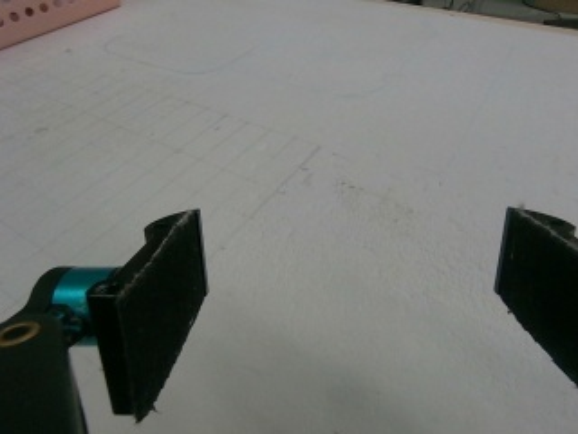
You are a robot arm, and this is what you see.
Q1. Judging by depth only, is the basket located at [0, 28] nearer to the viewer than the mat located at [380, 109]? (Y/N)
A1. N

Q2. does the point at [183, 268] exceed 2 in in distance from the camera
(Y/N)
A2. Y

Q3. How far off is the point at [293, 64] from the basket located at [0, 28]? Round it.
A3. It comes to 29 cm.

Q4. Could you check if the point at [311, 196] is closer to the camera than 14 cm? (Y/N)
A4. N

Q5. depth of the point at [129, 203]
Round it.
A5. It's about 22 cm away.

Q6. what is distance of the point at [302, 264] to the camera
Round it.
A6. It's about 18 cm away.

